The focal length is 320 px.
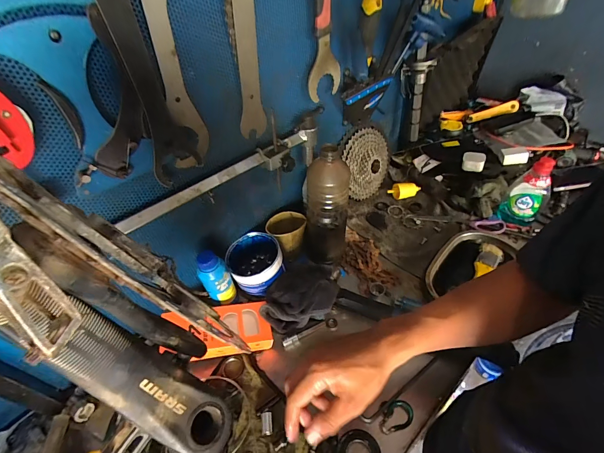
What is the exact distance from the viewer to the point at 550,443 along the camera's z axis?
0.249 meters

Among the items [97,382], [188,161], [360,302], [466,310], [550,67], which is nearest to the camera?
[97,382]

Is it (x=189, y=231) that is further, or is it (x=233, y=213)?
(x=233, y=213)

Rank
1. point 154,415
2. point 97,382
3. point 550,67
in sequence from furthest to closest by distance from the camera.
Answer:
point 550,67, point 154,415, point 97,382

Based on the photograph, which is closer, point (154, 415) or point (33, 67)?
point (154, 415)

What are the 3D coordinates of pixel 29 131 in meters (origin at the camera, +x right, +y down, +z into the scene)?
(-0.258, -0.090, 0.301)

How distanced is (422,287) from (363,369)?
327mm

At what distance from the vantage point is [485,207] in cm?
71.1

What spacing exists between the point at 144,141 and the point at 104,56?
96mm

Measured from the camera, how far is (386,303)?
58.3 centimetres

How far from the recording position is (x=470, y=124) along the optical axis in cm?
88.2

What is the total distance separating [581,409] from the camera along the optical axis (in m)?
0.224

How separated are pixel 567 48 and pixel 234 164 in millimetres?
862

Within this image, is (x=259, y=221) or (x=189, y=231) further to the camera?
(x=259, y=221)

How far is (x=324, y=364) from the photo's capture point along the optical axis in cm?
35.0

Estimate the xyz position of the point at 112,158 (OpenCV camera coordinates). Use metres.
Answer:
(-0.222, -0.080, 0.373)

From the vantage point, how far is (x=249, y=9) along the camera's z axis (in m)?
0.401

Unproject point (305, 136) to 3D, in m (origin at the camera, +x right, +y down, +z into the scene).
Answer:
(0.007, -0.162, 0.568)

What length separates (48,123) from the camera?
12.76 inches

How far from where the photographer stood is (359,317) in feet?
1.945

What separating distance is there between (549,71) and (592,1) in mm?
152

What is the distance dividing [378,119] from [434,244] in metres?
0.314

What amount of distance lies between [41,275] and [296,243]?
1.701 ft
